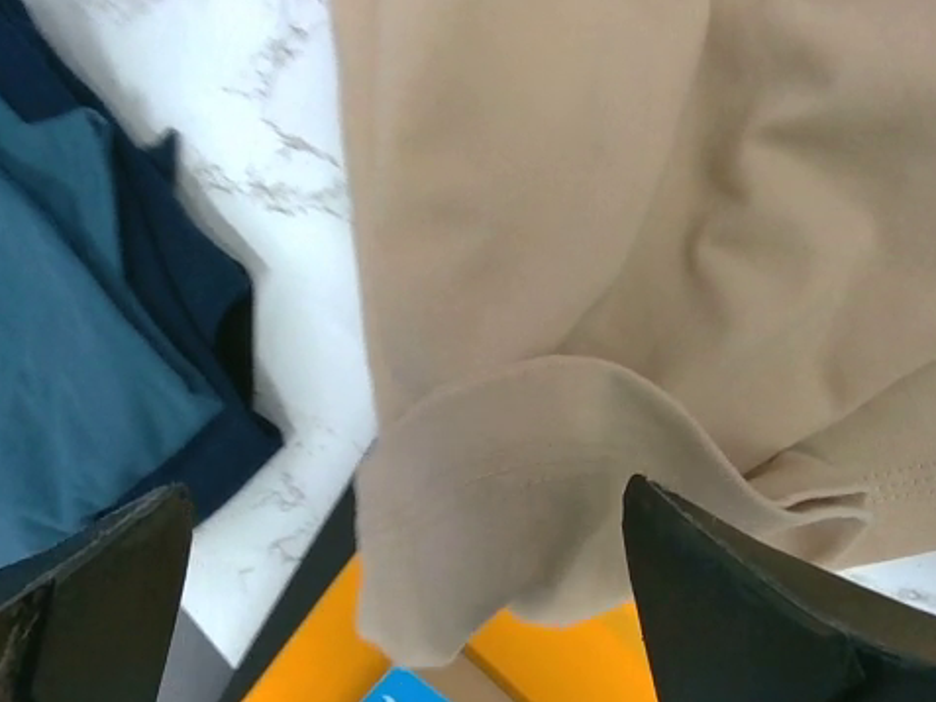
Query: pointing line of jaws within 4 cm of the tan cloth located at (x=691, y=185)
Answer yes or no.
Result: no
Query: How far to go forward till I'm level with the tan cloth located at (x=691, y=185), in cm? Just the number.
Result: 9.0
